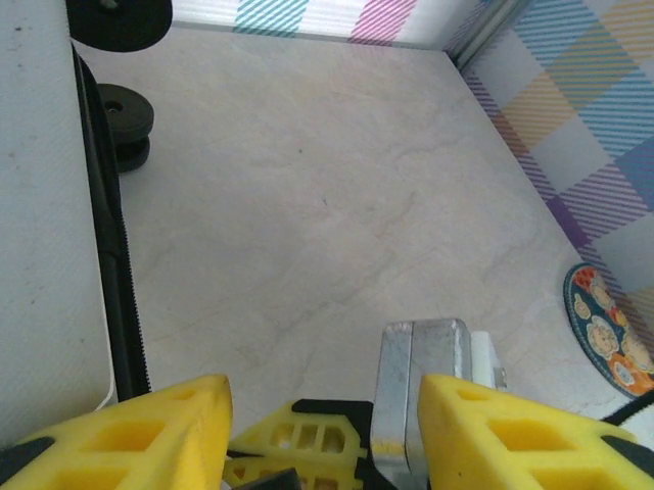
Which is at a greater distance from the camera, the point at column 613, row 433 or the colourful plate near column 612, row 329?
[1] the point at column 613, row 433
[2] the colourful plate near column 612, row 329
2
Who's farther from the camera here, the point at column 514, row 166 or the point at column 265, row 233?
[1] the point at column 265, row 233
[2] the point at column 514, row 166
2
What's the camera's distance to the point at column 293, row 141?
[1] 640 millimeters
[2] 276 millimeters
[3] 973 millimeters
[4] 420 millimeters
4
